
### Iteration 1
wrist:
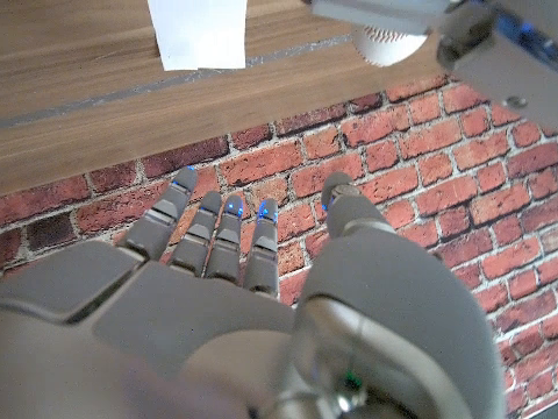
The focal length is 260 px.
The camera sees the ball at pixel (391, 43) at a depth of 24.4 cm.
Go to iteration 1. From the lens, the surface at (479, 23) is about 8.2 cm away.
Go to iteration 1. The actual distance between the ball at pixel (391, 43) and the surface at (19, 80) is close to 32.3 cm.

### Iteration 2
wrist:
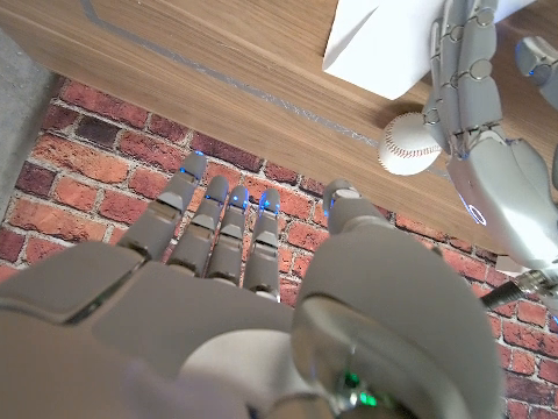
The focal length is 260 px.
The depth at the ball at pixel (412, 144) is 32.9 cm.
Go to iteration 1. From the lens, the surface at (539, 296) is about 76.2 cm away.
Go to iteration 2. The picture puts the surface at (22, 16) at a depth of 38.1 cm.

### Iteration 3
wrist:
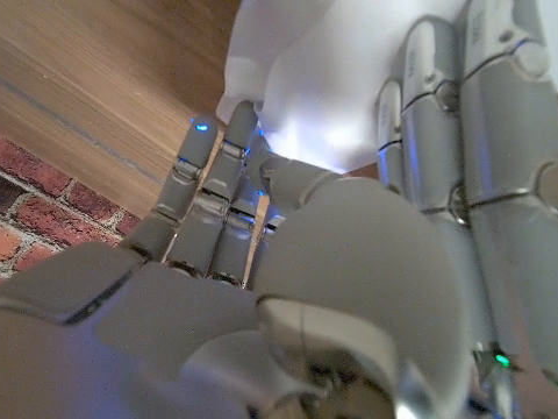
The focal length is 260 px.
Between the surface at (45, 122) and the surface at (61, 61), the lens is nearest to the surface at (61, 61).
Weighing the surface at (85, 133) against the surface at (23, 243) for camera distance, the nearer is the surface at (85, 133).

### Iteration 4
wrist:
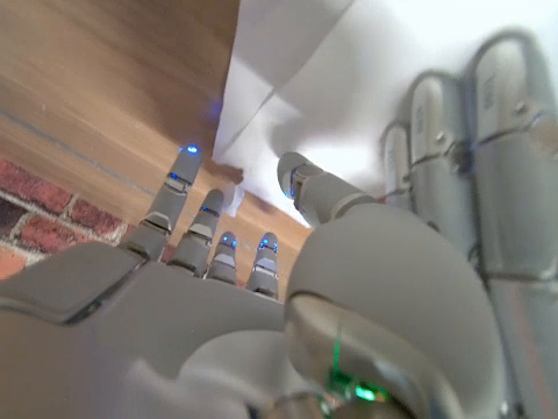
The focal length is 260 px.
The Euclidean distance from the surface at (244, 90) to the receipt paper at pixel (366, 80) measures 5.2 cm.
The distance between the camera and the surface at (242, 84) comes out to 11.6 cm.

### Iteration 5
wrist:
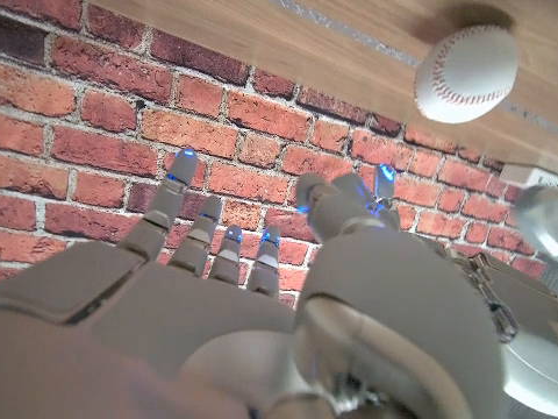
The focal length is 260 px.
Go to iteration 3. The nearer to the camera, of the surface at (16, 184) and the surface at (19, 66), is the surface at (19, 66).
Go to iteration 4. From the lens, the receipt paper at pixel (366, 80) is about 9.7 cm away.
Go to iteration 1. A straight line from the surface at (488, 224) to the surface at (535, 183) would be 18.1 cm long.
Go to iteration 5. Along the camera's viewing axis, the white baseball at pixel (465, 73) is 22.9 cm out.
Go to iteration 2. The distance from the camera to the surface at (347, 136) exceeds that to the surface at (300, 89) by 8.4 cm.
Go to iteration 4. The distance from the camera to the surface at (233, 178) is 19.0 cm.
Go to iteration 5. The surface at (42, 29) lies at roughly 39.3 cm from the camera.
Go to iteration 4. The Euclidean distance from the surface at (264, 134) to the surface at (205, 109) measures 3.5 cm.
